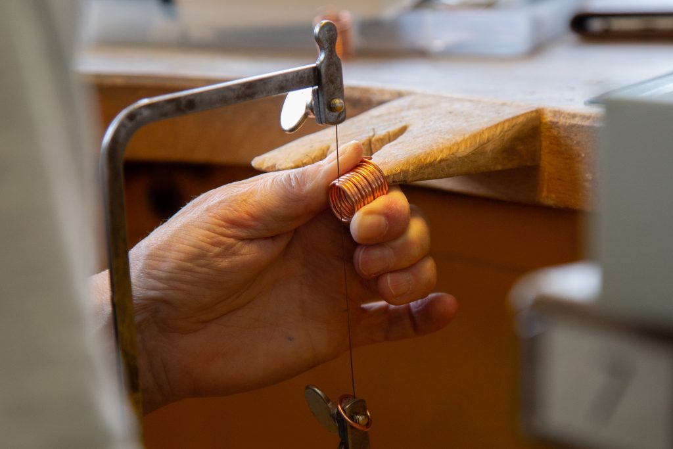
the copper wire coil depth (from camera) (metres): 0.412
